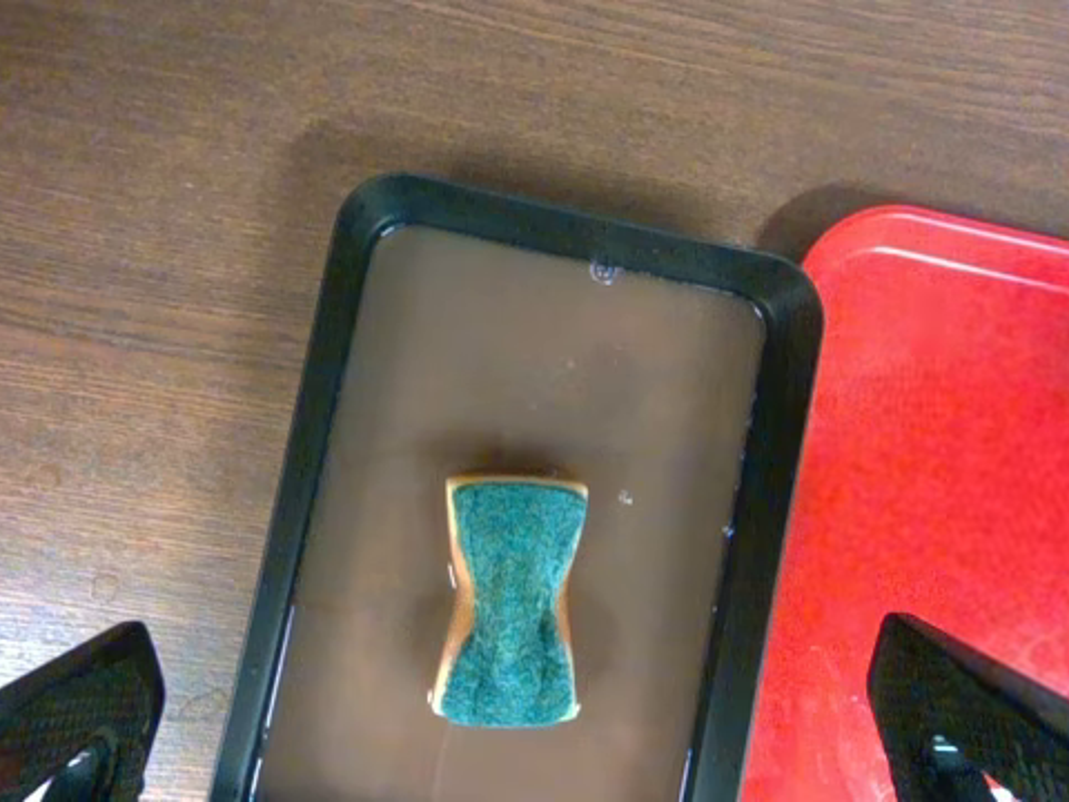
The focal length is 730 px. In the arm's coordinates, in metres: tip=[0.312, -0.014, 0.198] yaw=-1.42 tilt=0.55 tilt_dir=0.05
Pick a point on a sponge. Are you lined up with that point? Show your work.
Sponge: at (517, 600)
Going straight down, the gripper lands at: (487, 534)
Gap right in the image ≈ 0.011 m
Gap up in the image ≈ -0.025 m
Image right, in the arm's axes = (cos(yaw), sin(yaw)) = (cos(-1.42), sin(-1.42)) = (0.150, -0.989)
Image up, in the arm's axes = (-sin(yaw), cos(yaw)) = (0.989, 0.150)
Move = gap right · image right + gap up · image up = 0.011 · (0.150, -0.989) + (-0.025) · (0.989, 0.150) = (-0.023, -0.015) m
Goal = tip + move = (0.312, -0.014) + (-0.023, -0.015) = (0.289, -0.029) m
Length of the move = √((-0.023)² + (-0.015)²) = 0.027 m
Lined up (within 0.02 m)? 0.027 ≥ 0.02, so no
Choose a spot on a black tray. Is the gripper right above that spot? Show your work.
Black tray: at (301, 446)
Going straight down, the gripper lands at: (487, 534)
Gap right in the image ≈ -0.071 m
Gap up in the image ≈ 0.032 m
Image right, in the arm's axes = (cos(yaw), sin(yaw)) = (cos(-1.42), sin(-1.42)) = (0.150, -0.989)
Image up, in the arm's axes = (-sin(yaw), cos(yaw)) = (0.989, 0.150)
Move = gap right · image right + gap up · image up = -0.071 · (0.150, -0.989) + 0.032 · (0.989, 0.150) = (0.021, 0.075) m
Goal = tip + move = (0.312, -0.014) + (0.021, 0.075) = (0.333, 0.061) m
Length of the move = √(0.021² + 0.075²) = 0.078 m
Lined up (within 0.02 m)? 0.078 ≥ 0.02, so no
